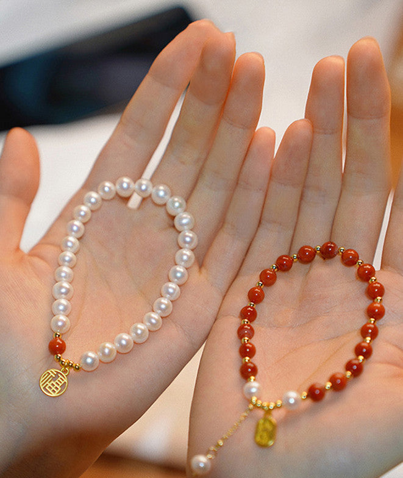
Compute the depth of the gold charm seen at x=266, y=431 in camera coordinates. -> It's roughly 268 mm from the lens.
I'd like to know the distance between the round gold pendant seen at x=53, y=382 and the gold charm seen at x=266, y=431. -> Close to 78 mm.
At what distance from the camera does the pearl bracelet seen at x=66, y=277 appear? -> Depth: 307 mm.
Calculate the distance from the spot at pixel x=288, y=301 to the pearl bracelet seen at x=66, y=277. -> They're about 83 mm apart.
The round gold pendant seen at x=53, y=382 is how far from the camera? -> 290 mm or so.
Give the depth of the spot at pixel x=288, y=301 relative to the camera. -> I'd say 297 mm.
